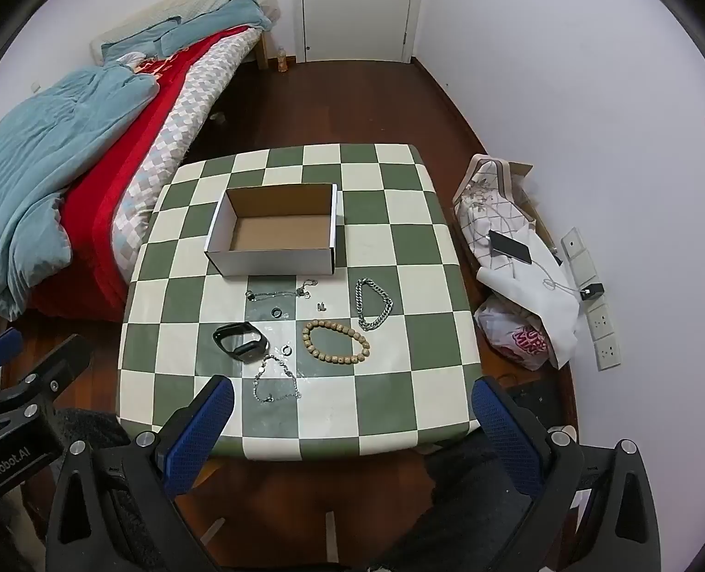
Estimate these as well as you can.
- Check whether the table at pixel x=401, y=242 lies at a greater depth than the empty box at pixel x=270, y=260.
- yes
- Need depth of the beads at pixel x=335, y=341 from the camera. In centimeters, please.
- I'd say 37.8 cm.
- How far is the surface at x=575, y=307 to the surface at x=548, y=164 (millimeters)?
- Roughly 517 mm in a straight line.
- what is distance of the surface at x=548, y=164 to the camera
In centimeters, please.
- I'd say 76.1 cm.
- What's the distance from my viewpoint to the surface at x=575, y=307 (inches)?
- 24.3 in, roughly.
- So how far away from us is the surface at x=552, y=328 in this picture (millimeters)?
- That's 595 mm.
